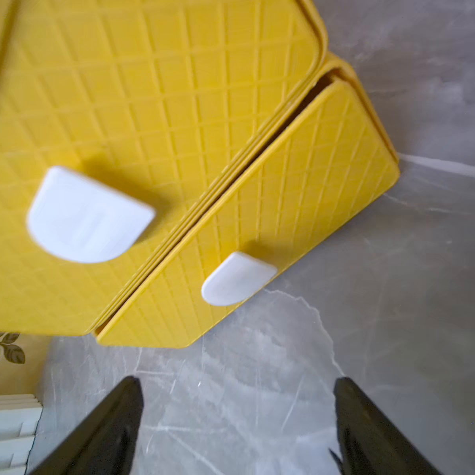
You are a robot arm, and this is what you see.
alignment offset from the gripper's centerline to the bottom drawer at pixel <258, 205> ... 1 centimeter to the right, 5 centimeters up.
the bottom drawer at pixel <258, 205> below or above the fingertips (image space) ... Above.
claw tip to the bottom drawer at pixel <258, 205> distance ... 7 centimeters.
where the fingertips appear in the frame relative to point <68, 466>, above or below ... Above.
